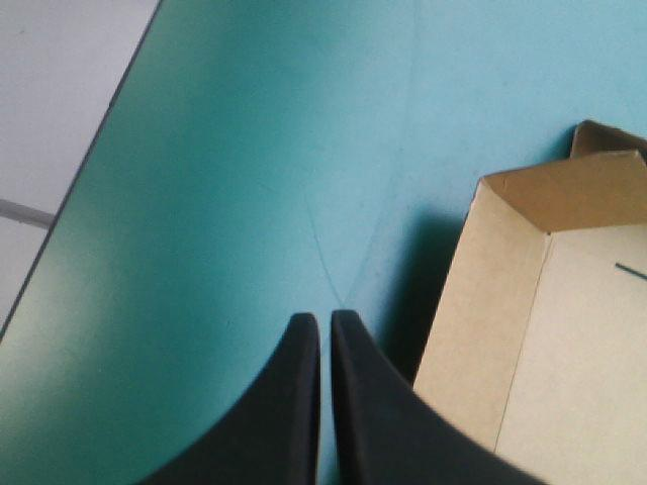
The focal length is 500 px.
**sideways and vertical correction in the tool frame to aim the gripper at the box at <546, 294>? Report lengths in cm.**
16.8 centimeters to the right, 11.3 centimeters down

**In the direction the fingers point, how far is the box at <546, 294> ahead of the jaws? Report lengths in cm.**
22.5 centimeters

